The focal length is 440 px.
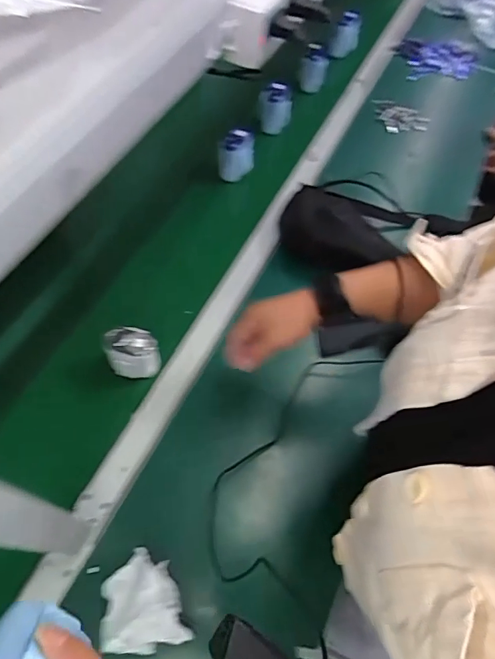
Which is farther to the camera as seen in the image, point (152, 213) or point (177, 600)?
point (152, 213)

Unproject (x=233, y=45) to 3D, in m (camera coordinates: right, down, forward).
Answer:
(-0.013, -0.257, 0.392)

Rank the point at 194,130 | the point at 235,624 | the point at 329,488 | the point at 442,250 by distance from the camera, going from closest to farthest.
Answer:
the point at 235,624
the point at 442,250
the point at 329,488
the point at 194,130

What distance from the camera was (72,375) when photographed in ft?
2.090

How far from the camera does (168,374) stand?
0.677 meters

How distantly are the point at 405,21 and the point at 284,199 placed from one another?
78.5 centimetres

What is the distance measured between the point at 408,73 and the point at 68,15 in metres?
1.079

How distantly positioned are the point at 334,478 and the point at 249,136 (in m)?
0.639

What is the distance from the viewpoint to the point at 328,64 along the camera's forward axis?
1.053 meters

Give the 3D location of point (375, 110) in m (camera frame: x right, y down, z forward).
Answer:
(0.288, -0.502, 1.015)

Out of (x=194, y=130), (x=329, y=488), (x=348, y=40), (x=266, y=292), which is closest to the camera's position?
(x=329, y=488)

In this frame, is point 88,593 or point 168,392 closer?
point 88,593

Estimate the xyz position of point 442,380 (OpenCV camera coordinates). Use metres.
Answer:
(0.109, 0.028, 0.256)

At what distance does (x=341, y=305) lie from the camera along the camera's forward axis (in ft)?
1.640

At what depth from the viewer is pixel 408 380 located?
0.922ft

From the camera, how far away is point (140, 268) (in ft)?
2.660

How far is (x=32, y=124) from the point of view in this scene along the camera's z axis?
0.275 metres

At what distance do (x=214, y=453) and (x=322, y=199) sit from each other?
1.590ft

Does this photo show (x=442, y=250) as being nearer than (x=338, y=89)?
Yes

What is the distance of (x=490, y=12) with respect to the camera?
48.52 inches

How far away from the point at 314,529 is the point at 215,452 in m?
0.178

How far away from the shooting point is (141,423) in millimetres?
634

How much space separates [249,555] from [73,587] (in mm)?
231
